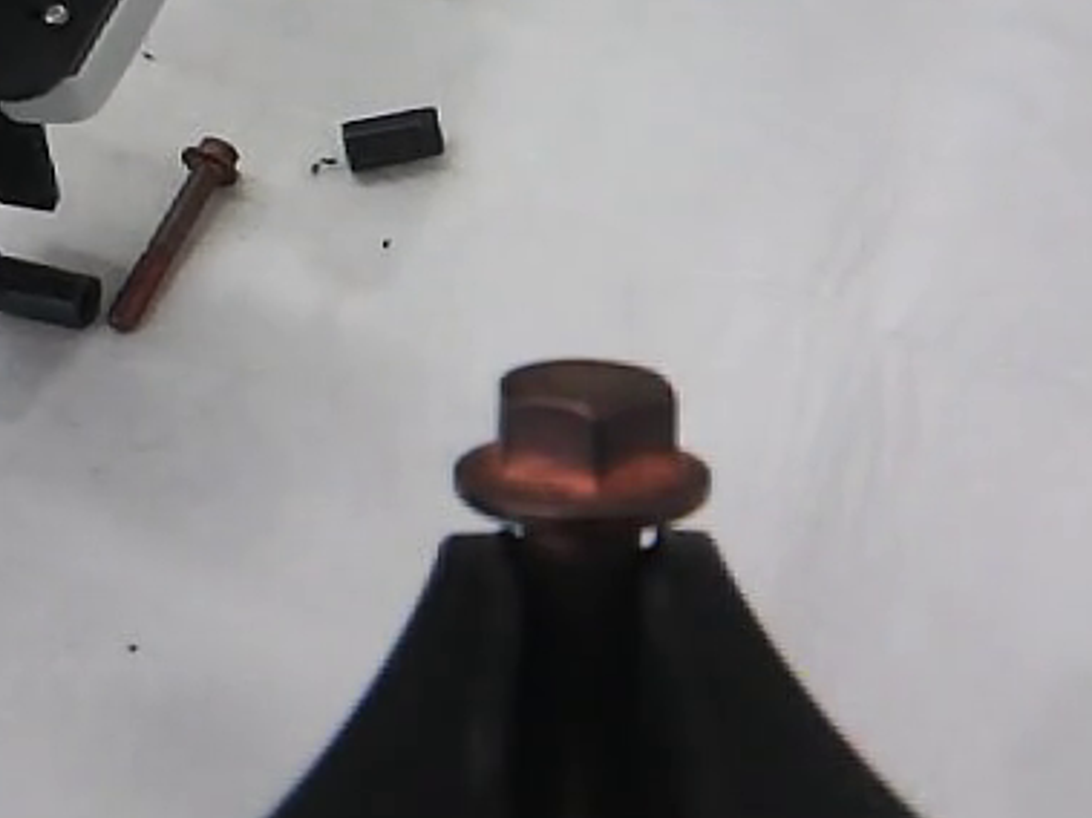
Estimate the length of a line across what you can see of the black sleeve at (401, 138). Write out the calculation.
True span ~ 3.5 cm
Opposite edges: (343, 149), (440, 131)
Apparent span = sqrt((440 - 343)**2 + (149 - 131)**2) = 99 px
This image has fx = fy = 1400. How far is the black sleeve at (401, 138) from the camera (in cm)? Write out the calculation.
Distance from the camera = focal length * true span / apparent span = 1400 * 3.5 / 99 = 49.5 cm
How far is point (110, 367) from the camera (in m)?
0.46
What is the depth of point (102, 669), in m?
0.40
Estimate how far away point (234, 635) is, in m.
0.41
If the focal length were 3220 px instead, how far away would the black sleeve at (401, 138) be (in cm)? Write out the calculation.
Distance from the camera = focal length * true span / apparent span = 3220 * 3.5 / 99 = 113.8 cm
